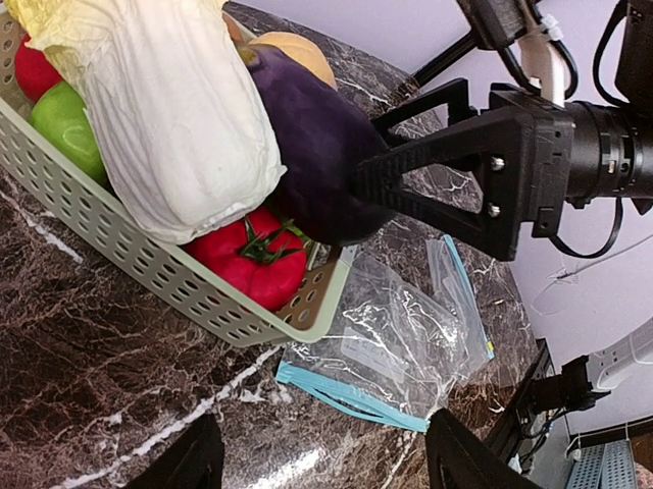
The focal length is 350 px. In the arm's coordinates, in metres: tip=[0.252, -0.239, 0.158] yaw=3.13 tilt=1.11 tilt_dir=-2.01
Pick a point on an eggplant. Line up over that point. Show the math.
Eggplant: at (324, 134)
Spot straight below the gripper: (178, 423)
Error right in the picture ≈ 0.011 m
Error up in the picture ≈ 0.139 m
Picture right, in the arm's axes = (cos(yaw), sin(yaw)) = (cos(3.13), sin(3.13)) = (-1.000, 0.012)
Picture up, in the arm's axes = (-sin(yaw), cos(yaw)) = (-0.012, -1.000)
Move = error right × picture right + error up × picture up = 0.011 × (-1.000, 0.012) + 0.139 × (-0.012, -1.000) = (-0.013, -0.139) m
Goal = tip + move = (0.252, -0.239) + (-0.013, -0.139) = (0.239, -0.378) m
Length of the move = √((-0.013)² + (-0.139)²) = 0.140 m
Lined up already (within 0.02 m)? 0.140 ≥ 0.02, so no
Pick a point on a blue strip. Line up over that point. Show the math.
Blue strip: at (330, 391)
Spot straight below the gripper: (178, 423)
Error right in the picture ≈ 0.121 m
Error up in the picture ≈ 0.033 m
Picture right, in the arm's axes = (cos(yaw), sin(yaw)) = (cos(3.13), sin(3.13)) = (-1.000, 0.012)
Picture up, in the arm's axes = (-sin(yaw), cos(yaw)) = (-0.012, -1.000)
Move = error right × picture right + error up × picture up = 0.121 × (-1.000, 0.012) + 0.033 × (-0.012, -1.000) = (-0.121, -0.032) m
Goal = tip + move = (0.252, -0.239) + (-0.121, -0.032) = (0.131, -0.271) m
Length of the move = √((-0.121)² + (-0.032)²) = 0.125 m
Lined up already (within 0.02 m)? 0.125 ≥ 0.02, so no
